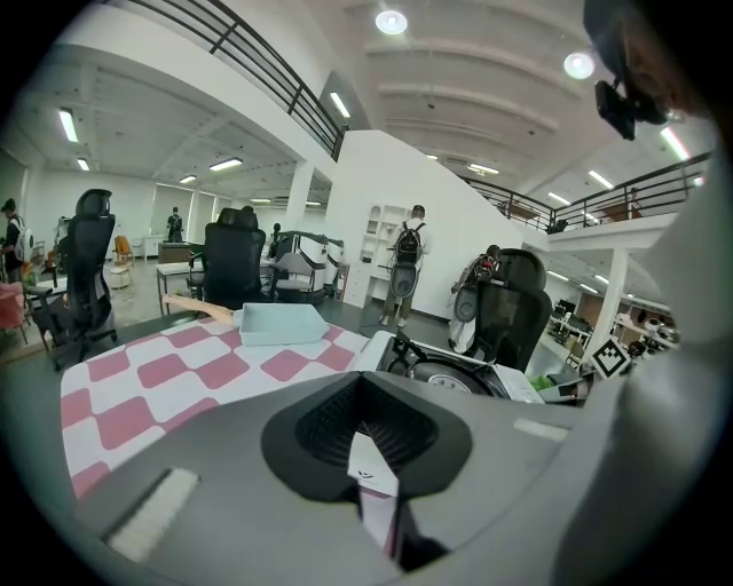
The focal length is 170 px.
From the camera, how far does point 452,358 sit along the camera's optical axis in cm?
28.0

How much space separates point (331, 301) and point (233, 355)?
105.12 inches

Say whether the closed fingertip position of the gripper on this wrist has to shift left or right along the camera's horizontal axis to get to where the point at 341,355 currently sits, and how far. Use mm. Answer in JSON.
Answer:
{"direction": "left", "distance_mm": 51}

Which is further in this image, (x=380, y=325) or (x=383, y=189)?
(x=383, y=189)

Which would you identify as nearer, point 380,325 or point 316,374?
point 316,374

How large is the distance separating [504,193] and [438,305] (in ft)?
13.329

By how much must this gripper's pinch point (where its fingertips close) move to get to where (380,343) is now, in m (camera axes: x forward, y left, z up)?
(0.187, -0.027, -0.043)

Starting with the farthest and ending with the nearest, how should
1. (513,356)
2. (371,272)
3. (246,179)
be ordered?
1. (246,179)
2. (371,272)
3. (513,356)

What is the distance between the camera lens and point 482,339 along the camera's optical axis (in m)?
0.761

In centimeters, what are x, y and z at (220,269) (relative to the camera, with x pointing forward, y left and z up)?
(113.9, 111.3, 16.0)

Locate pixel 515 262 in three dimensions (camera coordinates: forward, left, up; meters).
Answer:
(0.594, -0.670, 0.117)

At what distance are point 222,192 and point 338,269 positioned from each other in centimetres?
490.6

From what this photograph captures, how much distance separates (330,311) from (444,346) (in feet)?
5.571

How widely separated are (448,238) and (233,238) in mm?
3109

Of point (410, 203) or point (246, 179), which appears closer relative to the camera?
point (410, 203)

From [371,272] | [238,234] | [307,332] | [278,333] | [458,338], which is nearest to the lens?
[278,333]

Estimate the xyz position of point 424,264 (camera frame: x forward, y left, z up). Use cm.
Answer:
(300.6, -114.6, 45.0)

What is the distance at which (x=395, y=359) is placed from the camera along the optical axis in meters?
0.253

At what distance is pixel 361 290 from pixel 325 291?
0.623 m

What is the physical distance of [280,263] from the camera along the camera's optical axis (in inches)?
79.84

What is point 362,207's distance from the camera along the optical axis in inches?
124.20

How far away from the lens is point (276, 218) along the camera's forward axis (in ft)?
16.322

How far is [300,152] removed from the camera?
7.480ft

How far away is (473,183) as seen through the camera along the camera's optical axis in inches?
154.14

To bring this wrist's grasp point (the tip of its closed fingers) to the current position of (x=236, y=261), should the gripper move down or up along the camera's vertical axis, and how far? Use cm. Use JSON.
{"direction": "up", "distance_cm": 28.4}

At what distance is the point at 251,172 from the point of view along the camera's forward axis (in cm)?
337.0

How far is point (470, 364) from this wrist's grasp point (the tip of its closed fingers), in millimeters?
257
